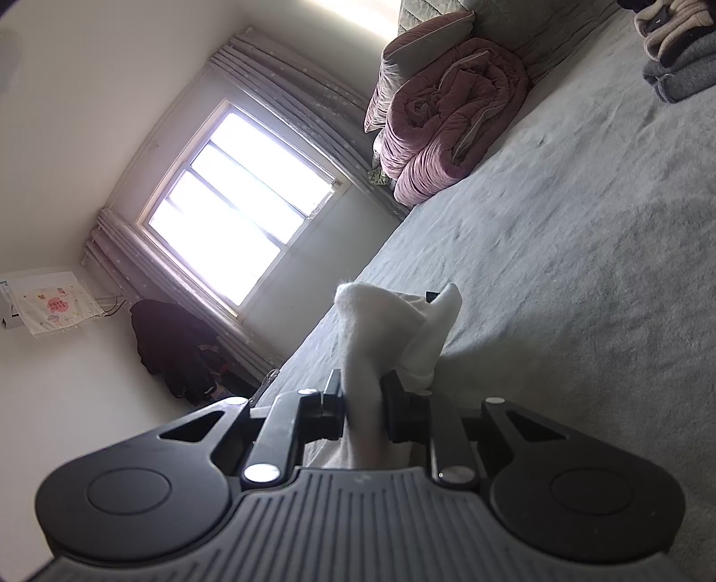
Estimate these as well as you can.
- Relative to the white cloth seen at column 393, row 322, how far back does the point at column 191, row 192 sit?
A. 1.23 metres
B. 2.48 metres
- B. 2.48 metres
- What distance separates the white cloth seen at column 393, row 322 from the point at column 191, row 192?
A. 4.95 metres
B. 3.07 metres
- B. 3.07 metres
- In this picture, how far from the camera is the point at column 361, row 194?
A. 1.22 metres
B. 2.46 metres
- B. 2.46 metres
- need distance the point at column 361, row 194 to the point at column 229, row 127
A. 1.39 metres
B. 0.99 metres
- A. 1.39 metres
